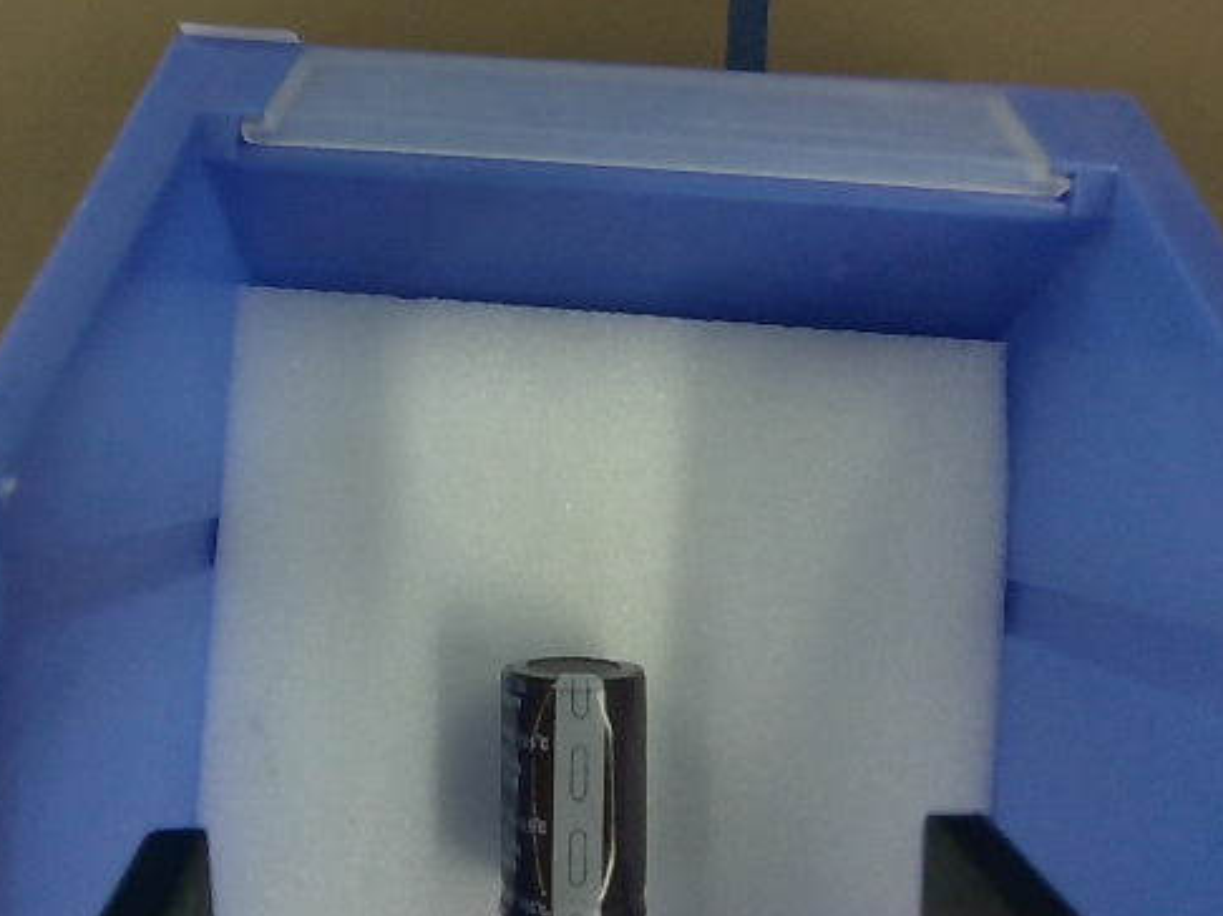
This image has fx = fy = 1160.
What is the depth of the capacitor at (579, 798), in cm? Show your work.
Real span ≈ 3.0 cm
Edges: (502, 798), (645, 798)
Apparent span = 645 - 502 = 143 px
Depth = focal length × real span / apparent span = 1160 × 3.0 / 143 = 24.3 cm
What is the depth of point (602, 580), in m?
0.27
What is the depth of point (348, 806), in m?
0.27
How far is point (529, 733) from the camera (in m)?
0.24
